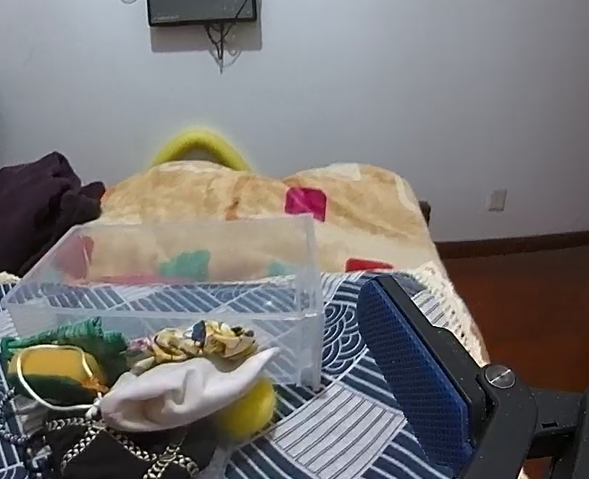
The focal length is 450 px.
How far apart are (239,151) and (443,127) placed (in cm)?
82.3

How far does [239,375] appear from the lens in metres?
0.264

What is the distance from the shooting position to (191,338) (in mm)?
276

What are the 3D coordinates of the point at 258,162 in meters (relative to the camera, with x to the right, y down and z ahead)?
(-0.138, -0.295, 1.710)

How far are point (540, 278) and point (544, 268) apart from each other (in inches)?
3.71

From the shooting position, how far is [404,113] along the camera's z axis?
65.35 inches

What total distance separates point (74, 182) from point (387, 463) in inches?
34.92

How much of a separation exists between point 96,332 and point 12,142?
5.741 feet

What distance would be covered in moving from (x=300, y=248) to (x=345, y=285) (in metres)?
0.063

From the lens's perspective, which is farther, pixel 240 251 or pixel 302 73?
pixel 302 73

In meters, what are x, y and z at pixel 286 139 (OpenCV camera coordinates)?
(-0.026, -0.376, 1.677)

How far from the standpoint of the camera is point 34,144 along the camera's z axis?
1.613 metres

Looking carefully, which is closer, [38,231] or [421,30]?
[38,231]

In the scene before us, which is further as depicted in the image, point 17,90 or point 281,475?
point 17,90

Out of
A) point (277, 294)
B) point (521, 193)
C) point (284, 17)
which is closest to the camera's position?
point (277, 294)

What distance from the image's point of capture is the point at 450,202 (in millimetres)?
1830

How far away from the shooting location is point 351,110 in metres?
1.643

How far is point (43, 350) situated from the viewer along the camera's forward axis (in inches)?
10.81

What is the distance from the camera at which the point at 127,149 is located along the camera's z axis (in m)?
1.655

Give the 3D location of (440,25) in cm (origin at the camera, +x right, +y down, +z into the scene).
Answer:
(60.8, -76.6, 152.4)

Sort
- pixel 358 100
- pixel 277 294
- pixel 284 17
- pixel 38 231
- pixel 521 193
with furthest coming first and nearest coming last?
pixel 521 193, pixel 358 100, pixel 284 17, pixel 38 231, pixel 277 294

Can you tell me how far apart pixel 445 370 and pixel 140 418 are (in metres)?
0.193

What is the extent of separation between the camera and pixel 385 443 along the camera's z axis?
282 mm
